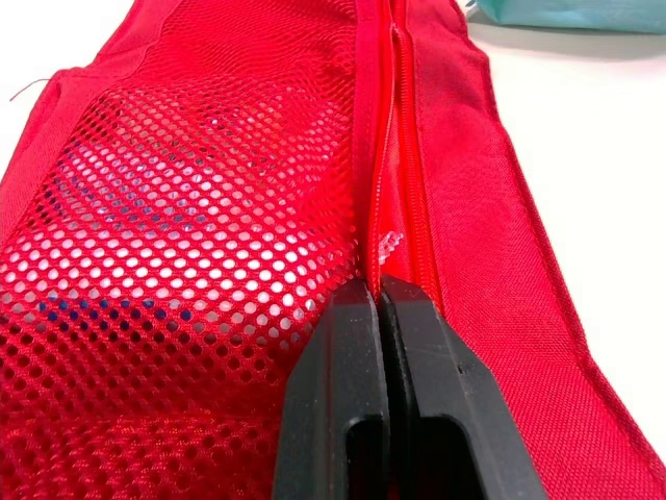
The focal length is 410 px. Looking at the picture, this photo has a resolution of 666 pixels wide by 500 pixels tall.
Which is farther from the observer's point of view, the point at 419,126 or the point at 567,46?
the point at 567,46

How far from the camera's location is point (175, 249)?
97 millimetres

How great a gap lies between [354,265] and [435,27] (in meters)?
0.140

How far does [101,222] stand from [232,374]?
5.4 cm

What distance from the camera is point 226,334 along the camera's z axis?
86 millimetres

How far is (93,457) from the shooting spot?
0.078m

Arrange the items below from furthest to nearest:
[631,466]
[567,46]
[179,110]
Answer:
[567,46]
[179,110]
[631,466]

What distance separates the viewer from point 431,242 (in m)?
0.111

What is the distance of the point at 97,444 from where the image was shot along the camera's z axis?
80 millimetres

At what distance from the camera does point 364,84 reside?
135 mm

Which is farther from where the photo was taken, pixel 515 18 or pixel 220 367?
pixel 515 18

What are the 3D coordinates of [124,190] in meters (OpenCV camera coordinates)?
(-0.059, -0.018, 0.110)

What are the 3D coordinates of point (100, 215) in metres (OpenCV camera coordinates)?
(-0.062, -0.010, 0.104)

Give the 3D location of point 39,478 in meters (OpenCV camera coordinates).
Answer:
(-0.057, 0.043, 0.077)

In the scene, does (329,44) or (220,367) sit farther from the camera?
(329,44)

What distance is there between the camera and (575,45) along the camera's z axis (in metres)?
0.195

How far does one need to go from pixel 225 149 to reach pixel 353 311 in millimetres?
70

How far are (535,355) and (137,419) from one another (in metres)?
0.089

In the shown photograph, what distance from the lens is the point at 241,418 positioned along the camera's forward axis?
82 millimetres

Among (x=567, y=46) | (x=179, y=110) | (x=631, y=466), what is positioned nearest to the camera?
(x=631, y=466)

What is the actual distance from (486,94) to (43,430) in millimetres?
172

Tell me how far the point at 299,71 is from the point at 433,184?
0.064 metres

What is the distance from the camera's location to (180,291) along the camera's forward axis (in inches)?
3.57
